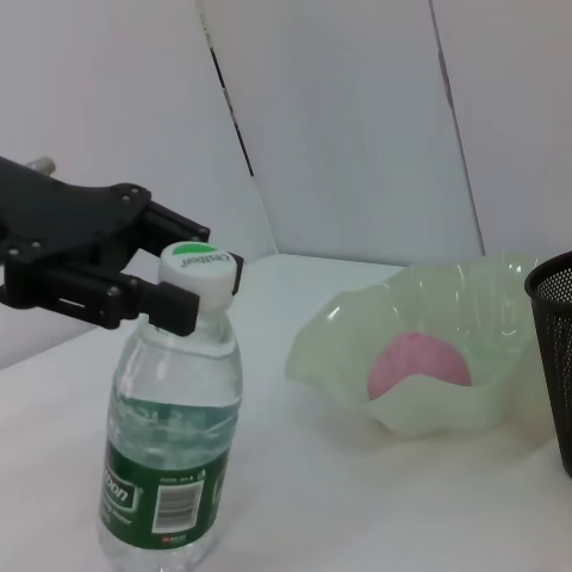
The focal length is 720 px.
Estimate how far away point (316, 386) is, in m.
0.453
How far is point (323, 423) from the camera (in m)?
0.499
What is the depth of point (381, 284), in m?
0.569
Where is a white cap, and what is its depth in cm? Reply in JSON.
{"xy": [196, 267], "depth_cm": 33.3}
